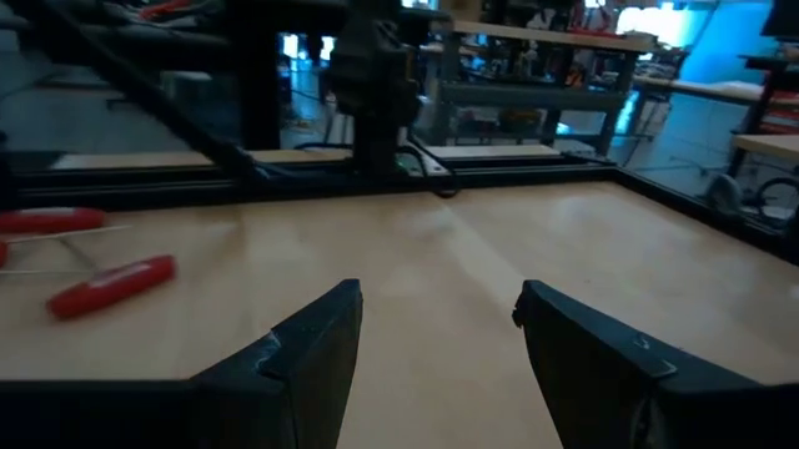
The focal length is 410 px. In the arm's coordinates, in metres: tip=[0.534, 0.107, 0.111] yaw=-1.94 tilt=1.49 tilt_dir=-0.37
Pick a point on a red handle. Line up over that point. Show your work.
Red handle: at (120, 282)
Where the gripper would land: below the image
Gap right in the image ~ -0.199 m
Gap up in the image ~ 0.140 m
Image right, in the arm's axes = (cos(yaw), sin(yaw)) = (cos(-1.94), sin(-1.94)) = (-0.361, -0.933)
Image up, in the arm's axes = (-sin(yaw), cos(yaw)) = (0.933, -0.361)
Move = gap right * image right + gap up * image up = -0.199 * (-0.361, -0.933) + 0.140 * (0.933, -0.361) = (0.202, 0.135) m
Goal = tip + move = (0.534, 0.107) + (0.202, 0.135) = (0.736, 0.242) m
Distance to move = sqrt(0.202**2 + 0.135**2) = 0.243 m
Lined up to begin with (within 0.02 m)? 0.243 >= 0.02, so no
